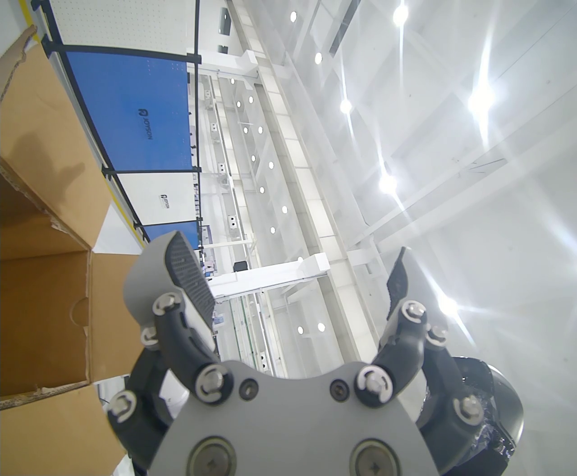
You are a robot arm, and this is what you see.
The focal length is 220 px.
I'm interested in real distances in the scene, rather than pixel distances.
| measured distance pixel x=170, y=337 to pixel x=419, y=225 | 4.22 m |
| measured distance pixel x=189, y=84 to pixel x=496, y=139 | 3.71 m |
| pixel x=166, y=7 distance from viewpoint | 1.45 m |
| estimated depth of pixel x=124, y=43 | 1.55 m |
| depth offset pixel x=419, y=225 relative to pixel x=496, y=139 | 1.08 m |
